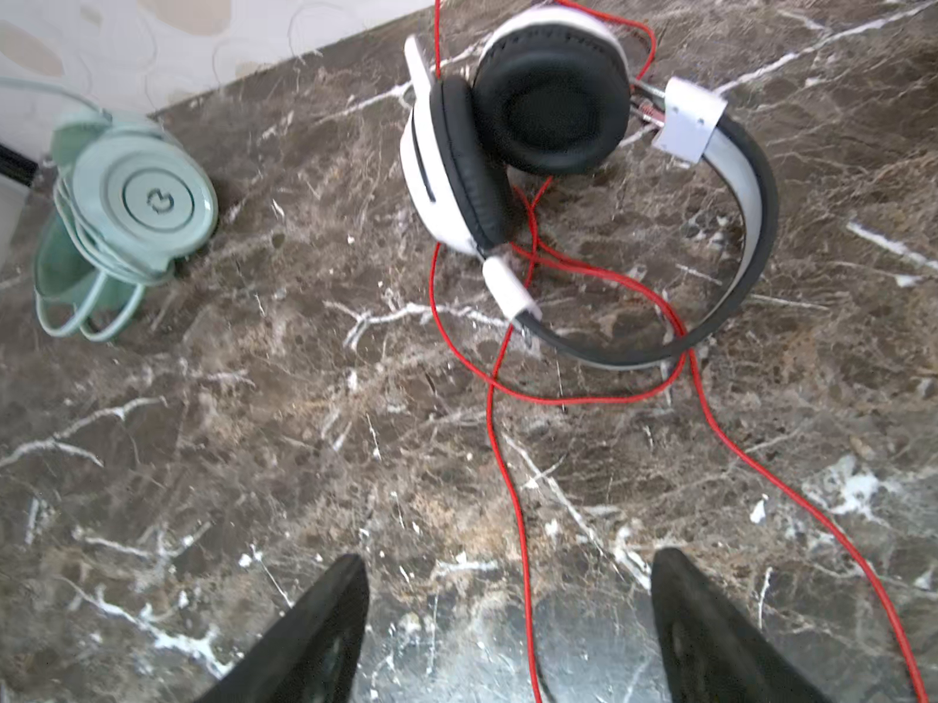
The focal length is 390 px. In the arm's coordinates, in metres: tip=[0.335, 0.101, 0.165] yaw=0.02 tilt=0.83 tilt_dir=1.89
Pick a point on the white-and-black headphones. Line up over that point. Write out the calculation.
White-and-black headphones: pixel (568, 50)
Where the gripper would land: (588, 518)
Error right in the picture ≈ 0.017 m (measured parallel to the ground, though from here the point appears left of the landing spot)
Error up in the picture ≈ 0.222 m
Picture right, in the arm's axes = (cos(yaw), sin(yaw)) = (cos(0.02), sin(0.02)) = (1.000, 0.020)
Picture up, in the arm's axes = (-sin(yaw), cos(yaw)) = (-0.020, 1.000)
Move = error right × picture right + error up × picture up = 0.017 × (1.000, 0.020) + 0.222 × (-0.020, 1.000) = (0.013, 0.222) m
Target = tip + move = (0.335, 0.101) + (0.013, 0.222) = (0.348, 0.323) m
Distance to move = √(0.013² + 0.222²) = 0.222 m
Lined up already (within 0.02 m)? 0.222 ≥ 0.02, so no
